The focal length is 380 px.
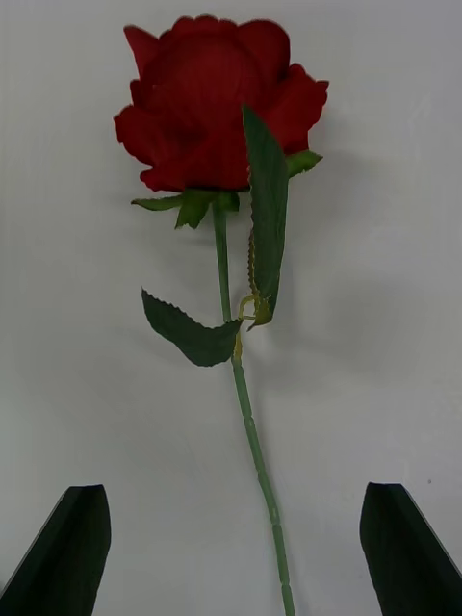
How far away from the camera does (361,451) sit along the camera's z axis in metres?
0.193

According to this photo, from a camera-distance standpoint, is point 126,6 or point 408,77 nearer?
point 408,77

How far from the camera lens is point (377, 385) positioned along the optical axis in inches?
7.38

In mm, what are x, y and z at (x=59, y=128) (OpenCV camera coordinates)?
(-104, -113, 234)

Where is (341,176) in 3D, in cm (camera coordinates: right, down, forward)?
(5.6, -6.4, 18.3)

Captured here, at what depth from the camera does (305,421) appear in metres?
0.202

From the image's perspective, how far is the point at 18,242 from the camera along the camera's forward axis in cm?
25.5

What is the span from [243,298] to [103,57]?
164mm

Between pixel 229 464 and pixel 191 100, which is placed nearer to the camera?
pixel 191 100

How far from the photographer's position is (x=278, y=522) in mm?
213

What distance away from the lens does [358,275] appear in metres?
0.185

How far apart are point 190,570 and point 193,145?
247mm

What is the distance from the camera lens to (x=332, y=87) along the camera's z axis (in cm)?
18.0

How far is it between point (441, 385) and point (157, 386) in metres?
0.153

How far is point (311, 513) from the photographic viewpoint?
20.6 centimetres

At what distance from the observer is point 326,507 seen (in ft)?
0.665

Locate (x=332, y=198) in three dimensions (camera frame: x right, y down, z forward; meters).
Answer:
(0.052, -0.054, 0.185)

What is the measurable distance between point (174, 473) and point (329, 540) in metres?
0.096

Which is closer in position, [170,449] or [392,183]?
[392,183]

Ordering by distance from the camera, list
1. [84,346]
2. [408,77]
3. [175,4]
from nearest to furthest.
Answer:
[408,77] < [175,4] < [84,346]

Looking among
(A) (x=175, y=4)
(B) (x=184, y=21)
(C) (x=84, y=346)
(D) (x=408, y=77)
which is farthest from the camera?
(C) (x=84, y=346)

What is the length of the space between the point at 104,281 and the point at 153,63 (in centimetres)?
12.9

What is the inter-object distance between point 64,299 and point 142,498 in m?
0.139
